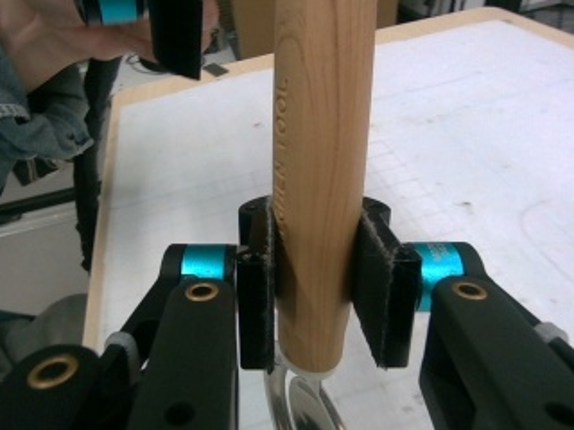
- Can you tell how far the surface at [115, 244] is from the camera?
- 29.0 cm.
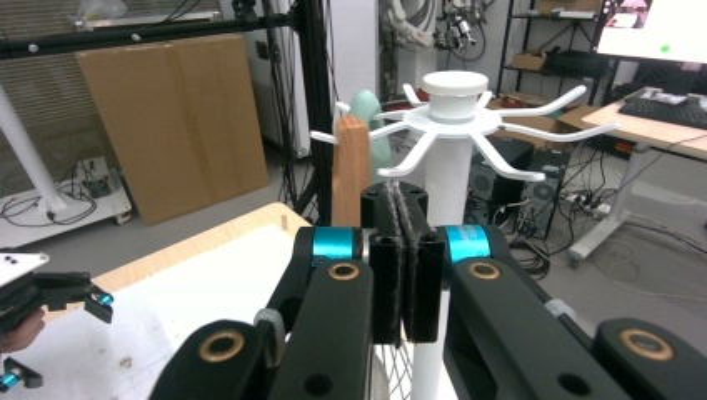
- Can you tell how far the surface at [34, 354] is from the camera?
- 55.5 cm.
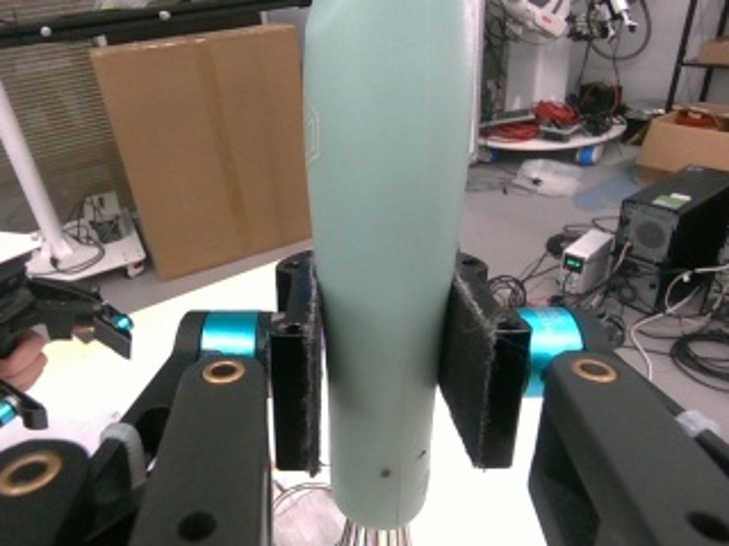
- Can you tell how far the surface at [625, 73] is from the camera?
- 312.7 cm.
